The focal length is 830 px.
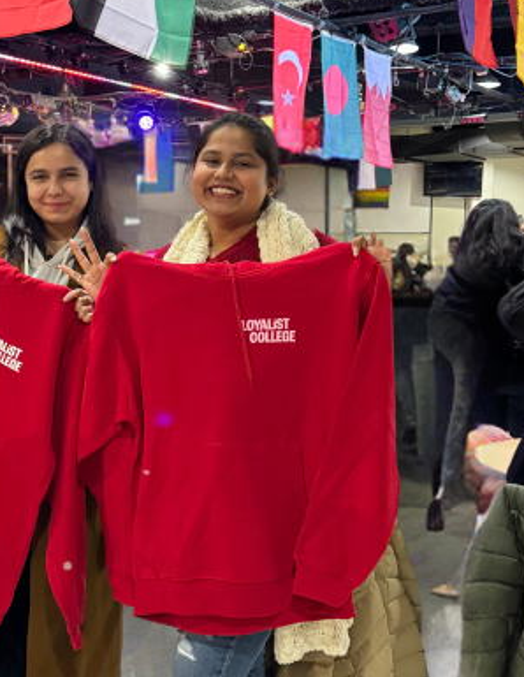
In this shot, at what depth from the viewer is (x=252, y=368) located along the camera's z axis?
166 cm

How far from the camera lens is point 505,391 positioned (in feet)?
11.7

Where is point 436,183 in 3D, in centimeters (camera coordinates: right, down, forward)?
(215, -191, 1045)

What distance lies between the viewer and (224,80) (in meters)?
10.9

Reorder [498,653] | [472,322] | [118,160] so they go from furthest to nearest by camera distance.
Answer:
[118,160]
[472,322]
[498,653]

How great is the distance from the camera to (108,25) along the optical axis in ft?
6.18

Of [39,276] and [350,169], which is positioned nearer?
[39,276]

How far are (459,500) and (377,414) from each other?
2774mm

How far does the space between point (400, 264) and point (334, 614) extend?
5.44 metres

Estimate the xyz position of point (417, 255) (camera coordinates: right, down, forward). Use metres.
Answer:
(1.67, -0.89, 9.08)

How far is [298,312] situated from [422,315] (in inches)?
158

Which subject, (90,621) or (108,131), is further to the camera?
(108,131)

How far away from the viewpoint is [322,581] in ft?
5.34

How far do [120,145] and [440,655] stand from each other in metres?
11.1

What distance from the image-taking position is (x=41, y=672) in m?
1.86

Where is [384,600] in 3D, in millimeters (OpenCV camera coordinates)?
(296, 637, 2025)

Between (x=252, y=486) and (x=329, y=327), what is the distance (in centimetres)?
35

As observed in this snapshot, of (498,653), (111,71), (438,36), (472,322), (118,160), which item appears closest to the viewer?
(498,653)

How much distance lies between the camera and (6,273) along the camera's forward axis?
176 centimetres

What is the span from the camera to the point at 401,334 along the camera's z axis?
561cm

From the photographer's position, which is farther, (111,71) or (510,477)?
(111,71)

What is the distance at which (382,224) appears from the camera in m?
10.8

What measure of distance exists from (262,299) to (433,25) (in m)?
7.05
